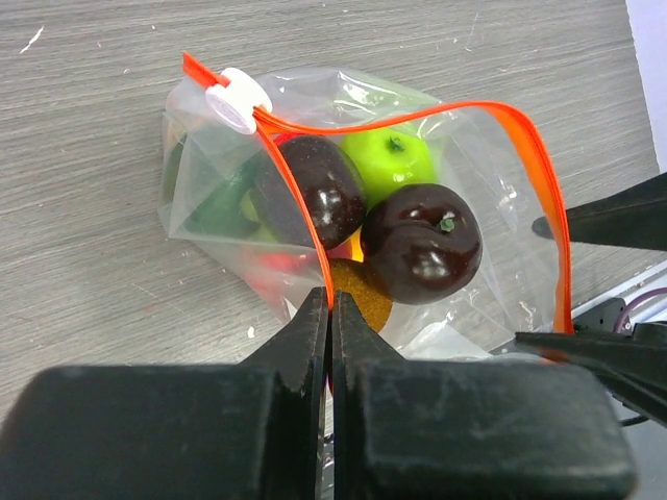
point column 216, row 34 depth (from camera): 34 cm
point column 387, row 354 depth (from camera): 9 cm
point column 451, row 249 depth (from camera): 20 cm
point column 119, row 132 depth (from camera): 31 cm
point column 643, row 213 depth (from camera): 18 cm
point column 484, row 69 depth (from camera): 44 cm
